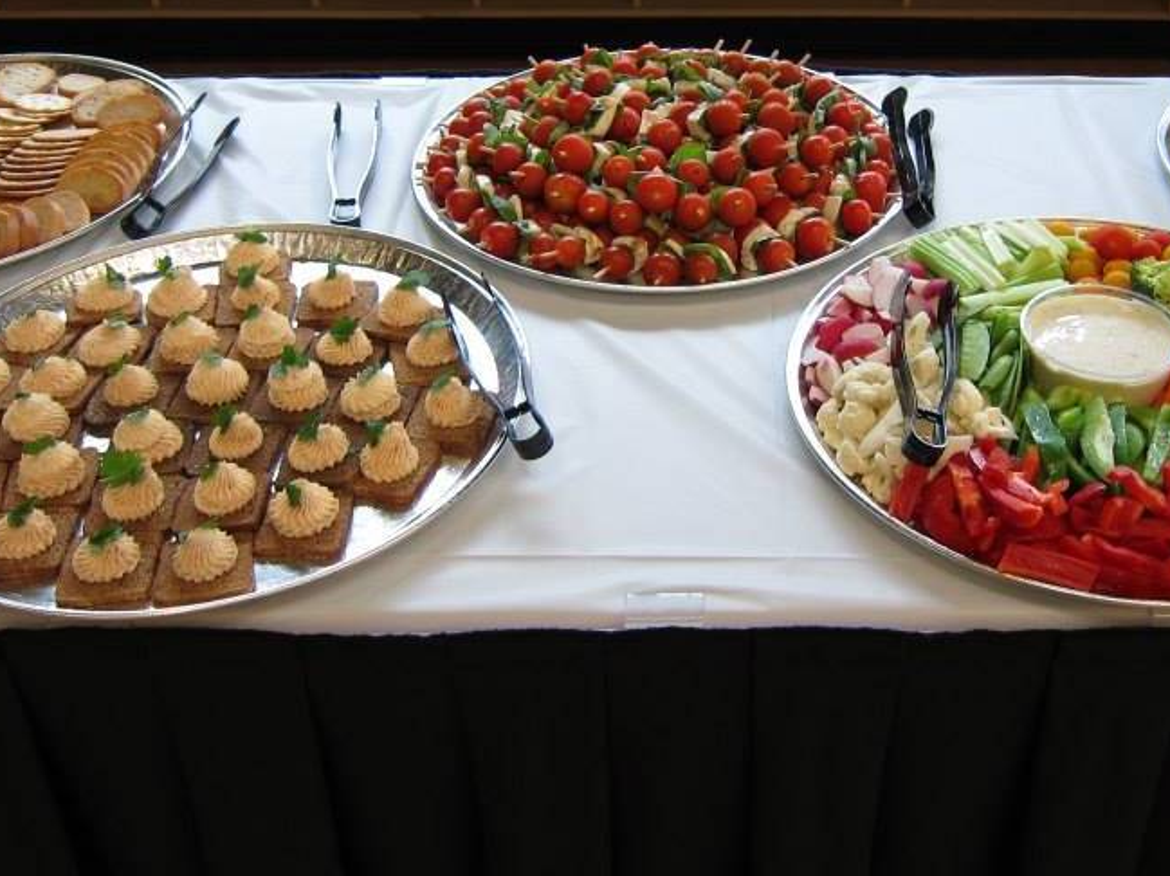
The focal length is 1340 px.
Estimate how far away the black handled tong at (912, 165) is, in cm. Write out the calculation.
Endpoints: (900, 86), (930, 223)
Physical size ≈ 17.1 cm
Apparent size = sqrt((930 - 900)^2 + (223 - 86)^2) = 140 px
Distance = focal length * physical size / apparent size = 1340 * 17.1 / 140 = 163.7 cm
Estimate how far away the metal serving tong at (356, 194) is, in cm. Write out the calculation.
Endpoints: (373, 102), (359, 226)
Physical size ≈ 14.4 cm
Apparent size = sqrt((373 - 359)^2 + (226 - 102)^2) = 125 px
Distance = focal length * physical size / apparent size = 1340 * 14.4 / 125 = 154.4 cm
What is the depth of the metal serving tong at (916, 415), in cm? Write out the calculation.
Endpoints: (909, 275), (909, 461)
Physical size ≈ 16.6 cm
Apparent size = 461 - 275 = 186 px
Distance = focal length * physical size / apparent size = 1340 * 16.6 / 186 = 119.6 cm
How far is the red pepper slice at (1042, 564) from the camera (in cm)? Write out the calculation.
Endpoints: (1001, 555), (1098, 576)
Physical size ≈ 7.8 cm
Apparent size = sqrt((1098 - 1001)^2 + (576 - 555)^2) = 99 px
Distance = focal length * physical size / apparent size = 1340 * 7.8 / 99 = 105.6 cm
